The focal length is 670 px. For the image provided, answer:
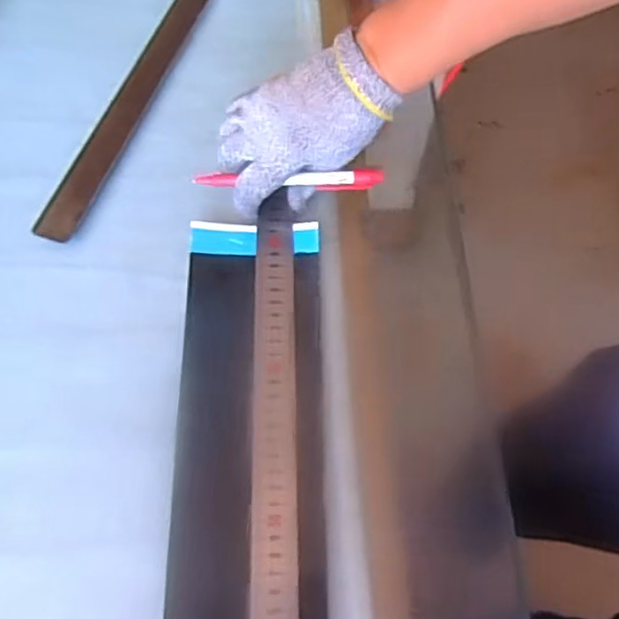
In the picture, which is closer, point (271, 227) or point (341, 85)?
point (341, 85)

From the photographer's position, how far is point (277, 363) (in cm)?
45.9

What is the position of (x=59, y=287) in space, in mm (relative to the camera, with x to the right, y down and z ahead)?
(-180, -17, 494)

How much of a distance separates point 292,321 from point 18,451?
0.20 meters

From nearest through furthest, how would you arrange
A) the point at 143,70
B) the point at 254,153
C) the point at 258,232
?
the point at 254,153, the point at 258,232, the point at 143,70

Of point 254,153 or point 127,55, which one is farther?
point 127,55

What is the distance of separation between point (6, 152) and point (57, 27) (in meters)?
0.14

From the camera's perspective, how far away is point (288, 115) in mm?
440

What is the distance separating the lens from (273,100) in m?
0.45

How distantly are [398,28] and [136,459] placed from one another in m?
0.33

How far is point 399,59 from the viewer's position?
0.42 m

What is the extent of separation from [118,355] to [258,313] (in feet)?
0.33

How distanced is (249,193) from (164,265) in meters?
0.09

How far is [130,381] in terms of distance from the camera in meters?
0.47

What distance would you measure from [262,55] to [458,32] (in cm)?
26.9

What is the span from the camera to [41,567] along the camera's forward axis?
1.363 ft

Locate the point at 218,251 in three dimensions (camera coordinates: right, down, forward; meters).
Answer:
(-0.067, -0.043, 0.502)

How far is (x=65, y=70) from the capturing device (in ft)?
1.97

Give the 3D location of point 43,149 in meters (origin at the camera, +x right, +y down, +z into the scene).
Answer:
(-0.218, -0.132, 0.561)

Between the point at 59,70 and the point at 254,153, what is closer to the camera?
the point at 254,153

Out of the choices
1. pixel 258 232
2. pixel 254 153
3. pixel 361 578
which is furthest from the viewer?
pixel 258 232

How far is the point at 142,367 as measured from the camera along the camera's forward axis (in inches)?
18.62

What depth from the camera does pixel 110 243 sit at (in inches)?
20.35
